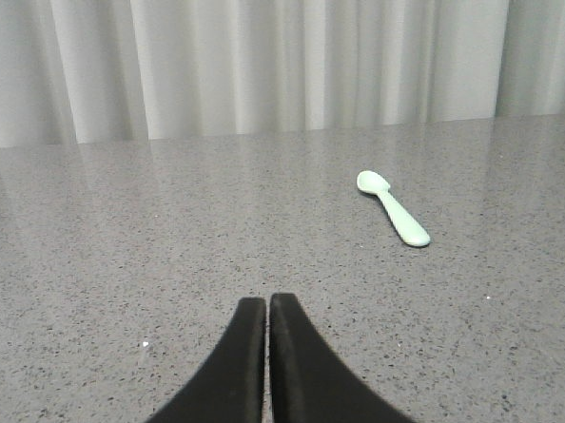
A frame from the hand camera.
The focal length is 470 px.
What's the distance between the gripper's fingertips and the spoon at 371,182? Roughly is fine. -> Close to 405 millimeters.
